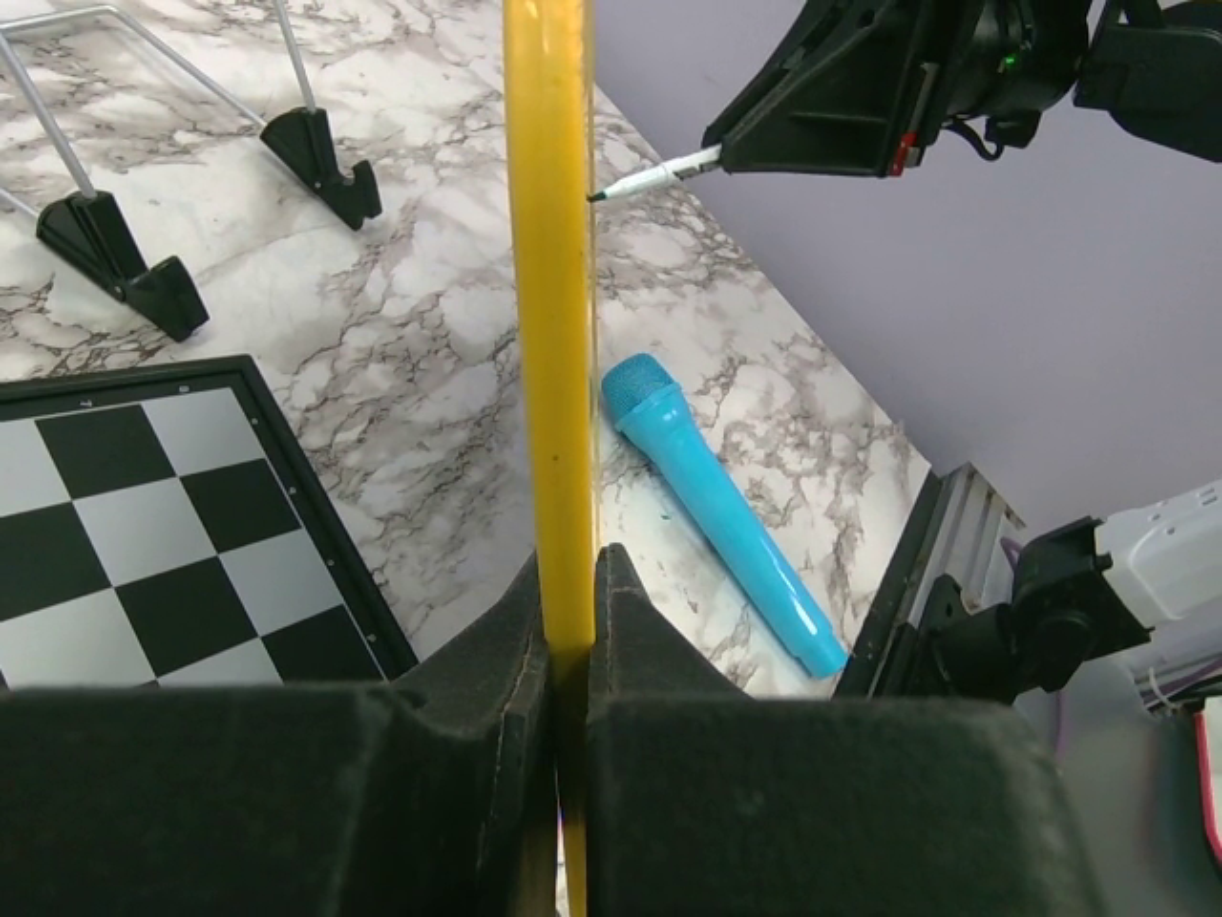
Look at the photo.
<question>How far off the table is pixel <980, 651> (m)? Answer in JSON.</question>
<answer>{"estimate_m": 0.045}</answer>
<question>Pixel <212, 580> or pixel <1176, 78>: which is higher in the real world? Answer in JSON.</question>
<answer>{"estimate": "pixel <1176, 78>"}</answer>
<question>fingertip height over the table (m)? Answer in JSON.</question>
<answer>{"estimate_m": 0.194}</answer>
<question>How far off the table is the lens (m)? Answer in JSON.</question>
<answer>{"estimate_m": 0.303}</answer>
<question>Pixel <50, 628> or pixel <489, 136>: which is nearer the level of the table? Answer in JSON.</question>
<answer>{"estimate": "pixel <489, 136>"}</answer>
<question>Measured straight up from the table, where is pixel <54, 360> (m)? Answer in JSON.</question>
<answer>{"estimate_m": 0.000}</answer>
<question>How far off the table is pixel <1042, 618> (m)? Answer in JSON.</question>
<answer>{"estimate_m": 0.100}</answer>
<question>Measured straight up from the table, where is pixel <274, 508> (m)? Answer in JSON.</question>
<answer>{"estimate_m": 0.019}</answer>
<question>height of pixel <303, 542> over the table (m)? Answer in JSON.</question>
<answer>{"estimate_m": 0.019}</answer>
